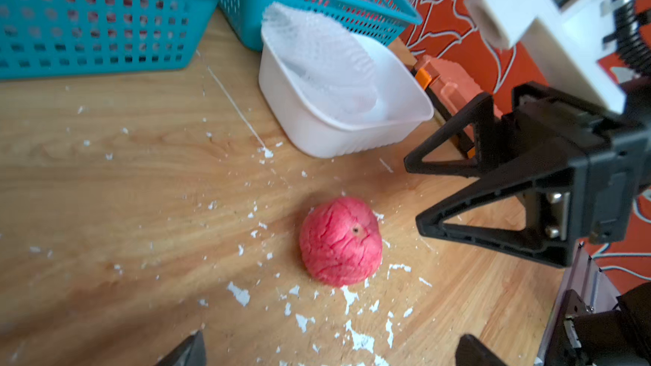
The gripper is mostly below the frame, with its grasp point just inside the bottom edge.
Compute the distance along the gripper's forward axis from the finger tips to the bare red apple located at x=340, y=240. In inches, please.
approximately 3.7 in
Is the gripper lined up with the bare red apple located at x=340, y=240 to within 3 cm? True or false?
true
